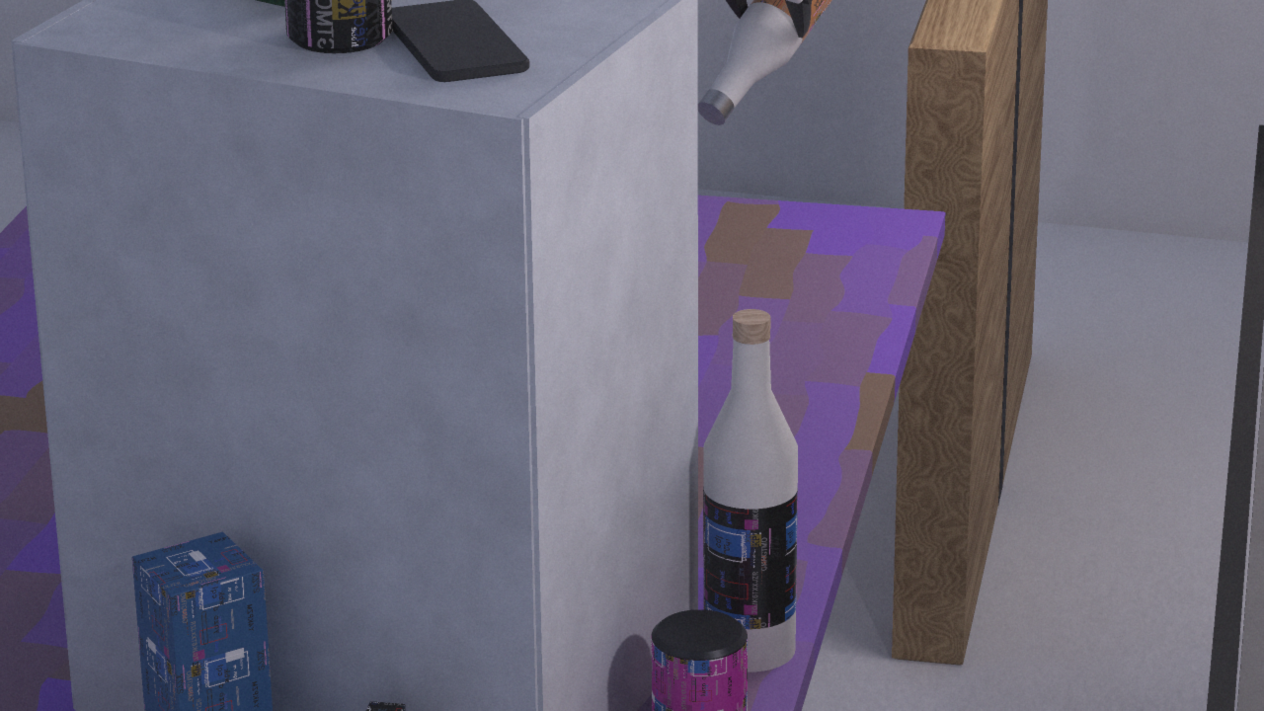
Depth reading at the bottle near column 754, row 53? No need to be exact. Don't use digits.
Ten feet
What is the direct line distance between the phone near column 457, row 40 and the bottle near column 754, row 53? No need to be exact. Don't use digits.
Two feet
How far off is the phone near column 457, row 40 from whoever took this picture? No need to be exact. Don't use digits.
Eight feet
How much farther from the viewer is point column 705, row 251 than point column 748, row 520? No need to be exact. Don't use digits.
Three feet
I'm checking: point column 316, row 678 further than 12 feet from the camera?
No
